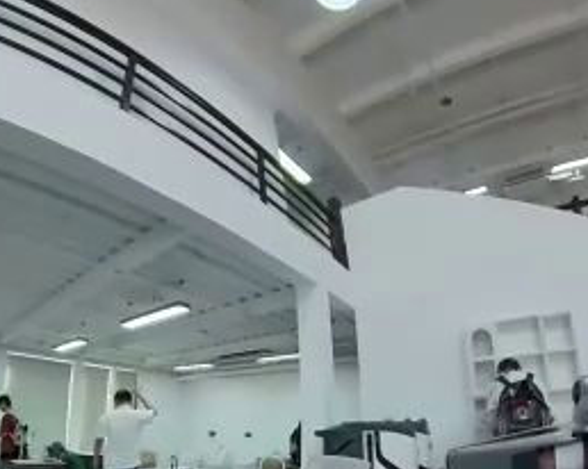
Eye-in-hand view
Judging from the image, how far is the surface at <420, 347> from the surface at <452, 331>?
~0.35 m
Checking: how far is the surface at <402, 317> from my camera right now?
~3.85 m
I want to know how far the surface at <452, 331> is from the camera.
~3.55 m
How do the surface at <420, 347> and the surface at <349, 440> compare, which is closer to the camera?
The surface at <349, 440>
How far back from the lens is the surface at <395, 338>?
~3.79 m
